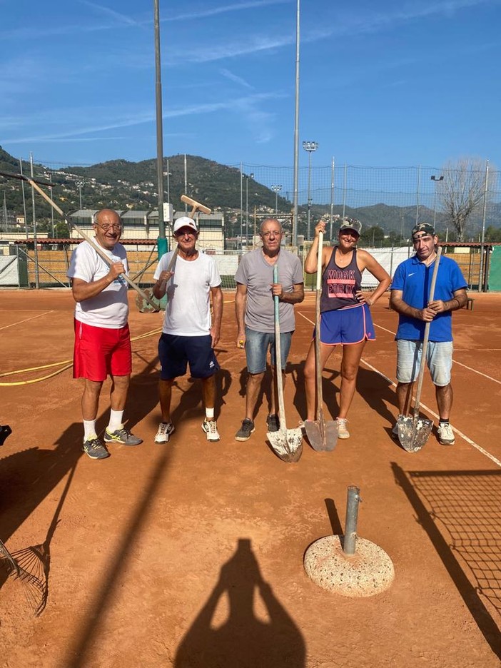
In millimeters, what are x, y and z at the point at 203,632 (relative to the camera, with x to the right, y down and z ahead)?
(-230, 1449, 2281)

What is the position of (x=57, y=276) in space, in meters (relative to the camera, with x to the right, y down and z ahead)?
(-9.80, -2.92, 23.88)

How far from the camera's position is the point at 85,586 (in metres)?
2.57

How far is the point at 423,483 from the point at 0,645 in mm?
2993

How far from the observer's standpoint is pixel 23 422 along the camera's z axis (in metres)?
5.02

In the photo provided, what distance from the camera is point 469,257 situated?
22938 mm

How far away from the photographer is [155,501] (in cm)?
344

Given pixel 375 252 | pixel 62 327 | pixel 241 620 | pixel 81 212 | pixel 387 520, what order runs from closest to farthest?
1. pixel 241 620
2. pixel 387 520
3. pixel 62 327
4. pixel 375 252
5. pixel 81 212

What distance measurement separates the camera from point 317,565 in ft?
8.77

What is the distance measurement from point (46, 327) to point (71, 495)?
8770 mm

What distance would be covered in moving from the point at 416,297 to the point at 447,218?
1387 inches

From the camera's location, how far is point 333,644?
7.26ft

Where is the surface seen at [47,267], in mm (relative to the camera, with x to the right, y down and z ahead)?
(-10450, -3435, 24203)

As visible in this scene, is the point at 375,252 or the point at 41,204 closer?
the point at 375,252

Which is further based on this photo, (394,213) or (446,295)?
(394,213)

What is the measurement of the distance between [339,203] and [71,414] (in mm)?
25741

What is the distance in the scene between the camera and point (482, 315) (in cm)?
1431

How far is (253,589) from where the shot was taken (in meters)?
2.56

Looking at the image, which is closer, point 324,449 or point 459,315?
point 324,449

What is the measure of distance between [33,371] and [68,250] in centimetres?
1840

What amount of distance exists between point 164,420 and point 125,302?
122cm

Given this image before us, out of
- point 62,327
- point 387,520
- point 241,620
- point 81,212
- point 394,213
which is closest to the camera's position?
point 241,620

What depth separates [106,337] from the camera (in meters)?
4.07
